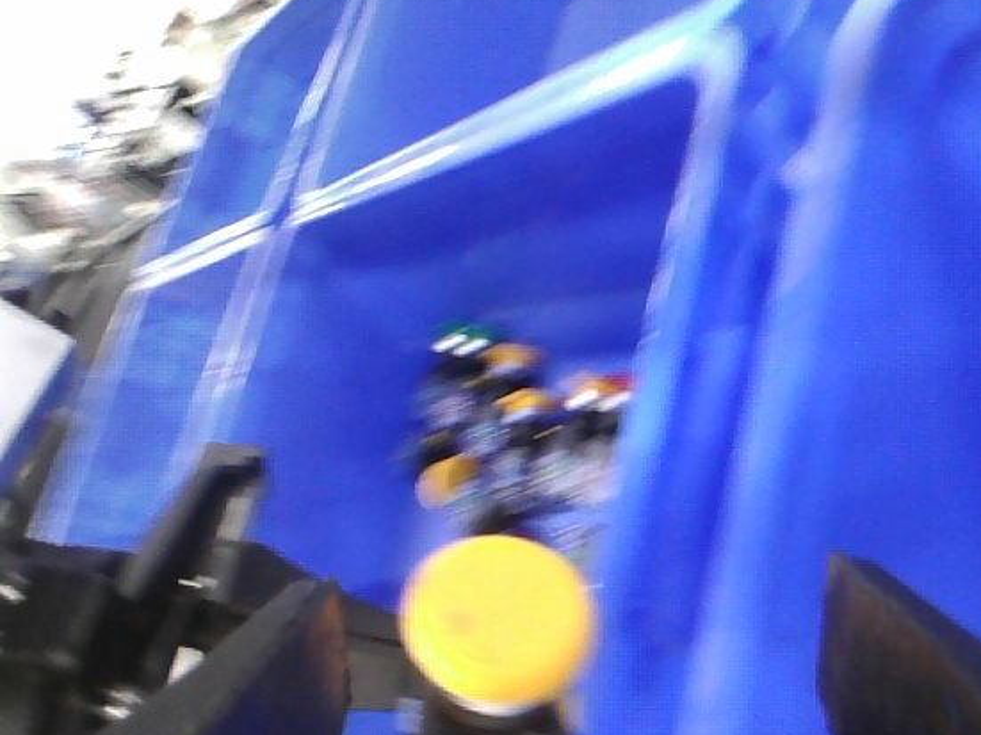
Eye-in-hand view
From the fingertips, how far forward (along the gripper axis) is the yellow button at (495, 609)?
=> 5.6 centimeters
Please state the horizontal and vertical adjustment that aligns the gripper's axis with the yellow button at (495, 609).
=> left by 1.8 centimeters and down by 3.4 centimeters
